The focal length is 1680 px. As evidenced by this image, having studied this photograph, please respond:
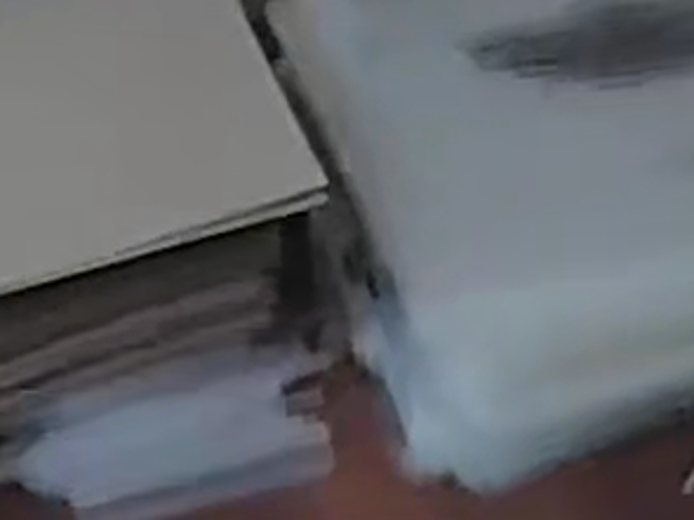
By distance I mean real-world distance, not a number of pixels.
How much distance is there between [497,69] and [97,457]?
191 mm

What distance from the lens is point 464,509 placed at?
0.50 metres

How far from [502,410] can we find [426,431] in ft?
0.08

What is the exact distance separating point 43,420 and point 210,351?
0.06 m

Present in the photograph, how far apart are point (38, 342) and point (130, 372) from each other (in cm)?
3.0

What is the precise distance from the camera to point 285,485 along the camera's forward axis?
0.52 m

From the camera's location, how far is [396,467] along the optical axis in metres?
0.51

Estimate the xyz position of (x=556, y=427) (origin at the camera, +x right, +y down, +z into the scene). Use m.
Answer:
(0.063, 0.051, 0.508)

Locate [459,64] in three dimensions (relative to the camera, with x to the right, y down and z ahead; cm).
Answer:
(4.0, -6.8, 58.7)

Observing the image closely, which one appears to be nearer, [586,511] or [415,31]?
[586,511]

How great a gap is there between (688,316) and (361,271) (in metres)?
0.11

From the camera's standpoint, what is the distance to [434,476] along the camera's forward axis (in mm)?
507

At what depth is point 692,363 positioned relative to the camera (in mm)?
515

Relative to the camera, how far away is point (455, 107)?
57.1cm

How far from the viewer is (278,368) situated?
1.773 feet

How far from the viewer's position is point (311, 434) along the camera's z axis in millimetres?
525

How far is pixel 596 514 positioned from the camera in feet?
1.61

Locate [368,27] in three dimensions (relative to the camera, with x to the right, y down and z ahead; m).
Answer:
(0.008, -0.084, 0.604)

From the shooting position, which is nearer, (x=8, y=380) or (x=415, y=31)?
(x=8, y=380)
